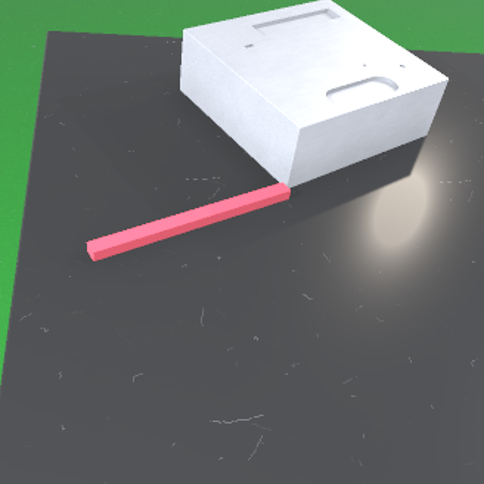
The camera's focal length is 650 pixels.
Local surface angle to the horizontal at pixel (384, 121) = 90°
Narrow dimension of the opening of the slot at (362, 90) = 3 centimetres
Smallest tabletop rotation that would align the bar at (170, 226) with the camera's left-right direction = 32°
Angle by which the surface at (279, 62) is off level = 0°
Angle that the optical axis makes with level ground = 44°
